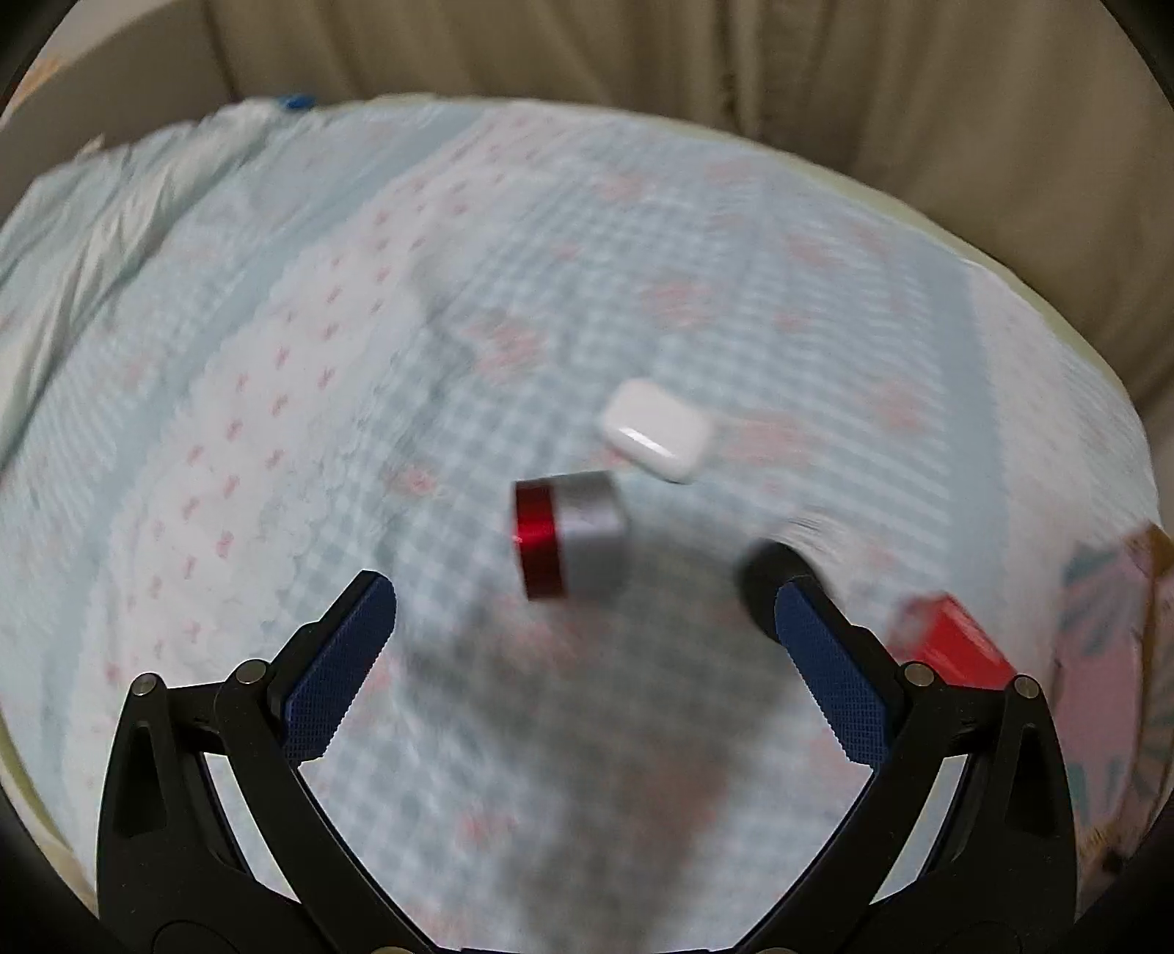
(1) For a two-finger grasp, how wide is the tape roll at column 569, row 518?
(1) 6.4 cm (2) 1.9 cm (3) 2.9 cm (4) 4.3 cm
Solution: (4)
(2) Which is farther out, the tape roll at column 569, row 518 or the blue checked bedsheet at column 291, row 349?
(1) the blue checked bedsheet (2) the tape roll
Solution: (1)
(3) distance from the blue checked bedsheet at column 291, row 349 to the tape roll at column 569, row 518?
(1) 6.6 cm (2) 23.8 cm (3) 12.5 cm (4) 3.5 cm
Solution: (2)
